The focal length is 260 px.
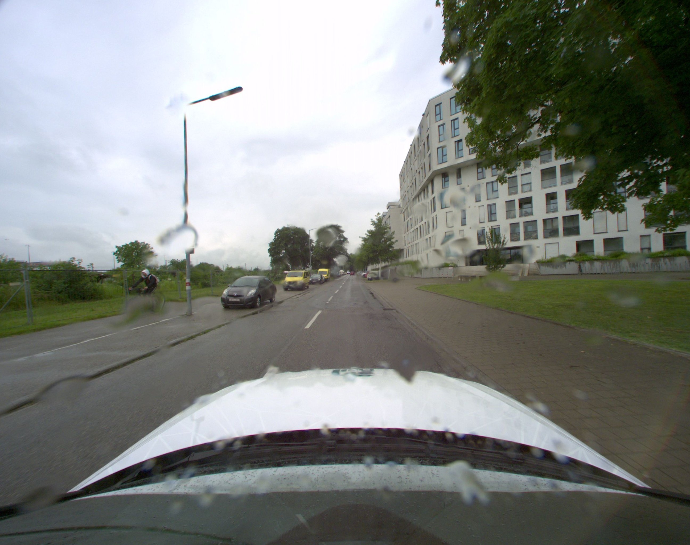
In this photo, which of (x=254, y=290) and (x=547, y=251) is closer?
(x=254, y=290)

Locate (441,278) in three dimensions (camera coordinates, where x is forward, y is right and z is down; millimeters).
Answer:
(30745, 10898, 875)

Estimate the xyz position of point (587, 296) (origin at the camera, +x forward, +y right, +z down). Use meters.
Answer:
(9.49, 8.73, 0.91)

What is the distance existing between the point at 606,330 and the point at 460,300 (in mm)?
5838

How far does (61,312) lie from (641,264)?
41112 millimetres

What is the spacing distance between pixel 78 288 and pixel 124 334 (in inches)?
617

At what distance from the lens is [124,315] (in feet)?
33.3

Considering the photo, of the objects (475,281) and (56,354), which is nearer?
(56,354)

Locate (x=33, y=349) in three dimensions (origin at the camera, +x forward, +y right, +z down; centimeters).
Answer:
(574, -702, 171)

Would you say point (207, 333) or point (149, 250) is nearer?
point (207, 333)

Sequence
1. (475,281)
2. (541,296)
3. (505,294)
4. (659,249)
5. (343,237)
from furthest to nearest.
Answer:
(343,237)
(659,249)
(475,281)
(505,294)
(541,296)

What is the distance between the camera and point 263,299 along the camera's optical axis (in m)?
13.3

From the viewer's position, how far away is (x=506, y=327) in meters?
5.89

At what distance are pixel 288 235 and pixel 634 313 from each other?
70.9 meters

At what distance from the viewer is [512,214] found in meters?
34.1

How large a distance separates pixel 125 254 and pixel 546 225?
9708 cm

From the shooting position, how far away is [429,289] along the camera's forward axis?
52.3ft

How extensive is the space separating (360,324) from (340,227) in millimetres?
58637

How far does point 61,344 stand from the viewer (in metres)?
6.16

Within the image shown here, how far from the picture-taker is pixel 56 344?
20.0 ft

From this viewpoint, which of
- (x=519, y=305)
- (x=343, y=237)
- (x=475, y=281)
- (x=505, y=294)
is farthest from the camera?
(x=343, y=237)

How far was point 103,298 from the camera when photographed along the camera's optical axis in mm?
18559

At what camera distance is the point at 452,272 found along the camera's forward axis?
113 ft
